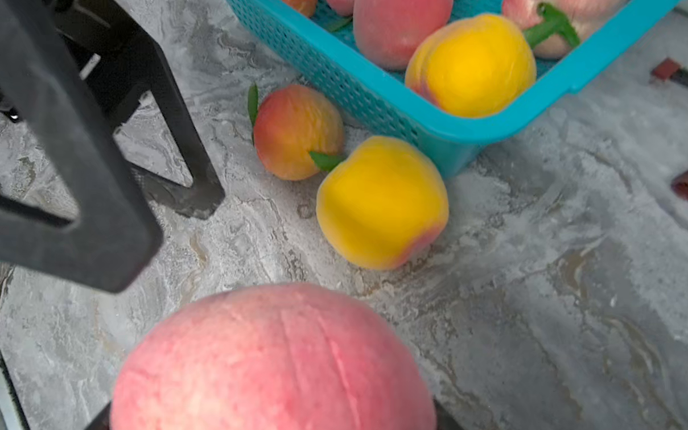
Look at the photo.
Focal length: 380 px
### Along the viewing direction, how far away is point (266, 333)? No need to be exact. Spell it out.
seven centimetres

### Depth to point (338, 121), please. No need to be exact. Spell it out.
twenty-nine centimetres

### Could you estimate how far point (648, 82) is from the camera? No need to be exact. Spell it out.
thirty-three centimetres

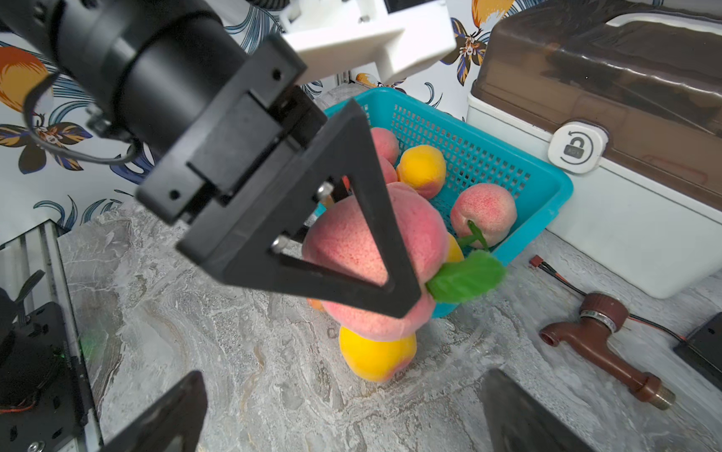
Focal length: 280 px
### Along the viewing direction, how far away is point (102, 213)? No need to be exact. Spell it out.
fifty centimetres

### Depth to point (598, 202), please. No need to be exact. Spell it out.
thirty-four centimetres

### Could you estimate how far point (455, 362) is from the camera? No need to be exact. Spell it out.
thirty-two centimetres

